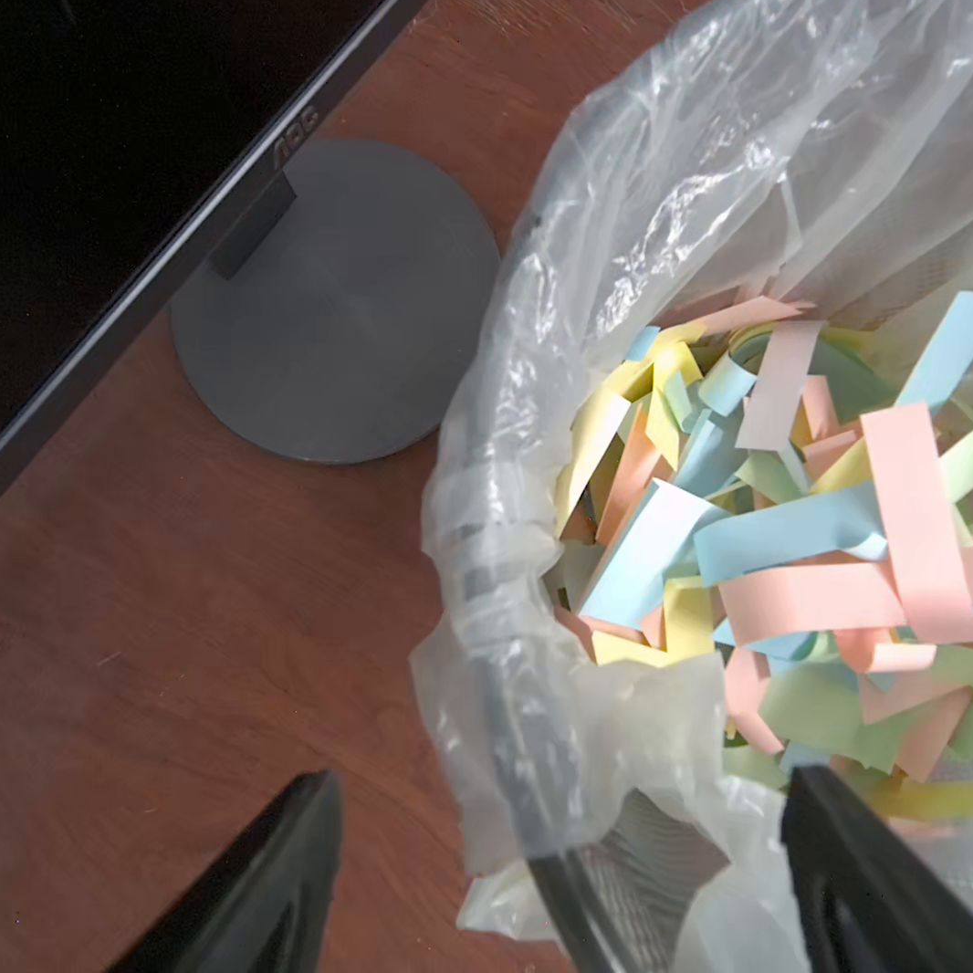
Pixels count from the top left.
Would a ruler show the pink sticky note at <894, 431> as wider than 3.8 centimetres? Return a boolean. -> False
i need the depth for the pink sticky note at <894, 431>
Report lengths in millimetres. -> 194
